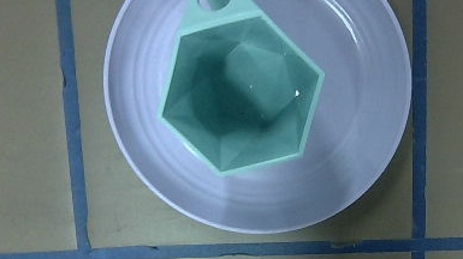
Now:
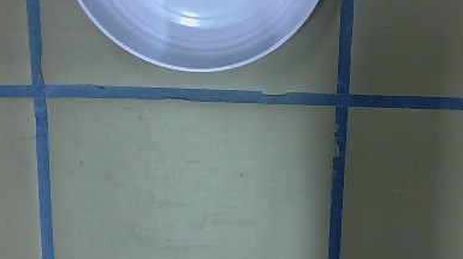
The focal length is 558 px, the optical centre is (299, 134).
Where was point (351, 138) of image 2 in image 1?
out of view
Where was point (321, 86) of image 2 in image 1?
[394, 232]
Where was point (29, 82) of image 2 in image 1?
[74, 246]
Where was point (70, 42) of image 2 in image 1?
[119, 202]
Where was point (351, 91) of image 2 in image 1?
[427, 235]
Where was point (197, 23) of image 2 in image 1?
[259, 175]
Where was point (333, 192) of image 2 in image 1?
out of view
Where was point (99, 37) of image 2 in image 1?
[150, 195]
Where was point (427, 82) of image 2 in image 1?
out of view
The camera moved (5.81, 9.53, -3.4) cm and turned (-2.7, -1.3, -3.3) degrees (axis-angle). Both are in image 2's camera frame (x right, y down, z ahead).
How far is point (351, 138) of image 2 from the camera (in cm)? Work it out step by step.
Same point in image 1: out of view, so can't triangulate
Estimated depth ≈ 45.4 cm
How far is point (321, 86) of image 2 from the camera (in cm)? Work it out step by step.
Same point in image 1: (394, 232)
Lens distortion: small
Without the rotation = (394, 232) rotated by (2.7, 1.3, 3.3) degrees = (401, 211)
Parallax in y = 211 - 86 = 125 px
Pixels from centre = 211 - 134 = 77 px
Depth = (focal length * move down - pixels from centre * move ahead) / parallax = (558 * 9.53 - 77 * (-3.4)) / 125 = (5317.74 - (-261.8)) / 125 = 5579.54 / 125 = 44.6 cm
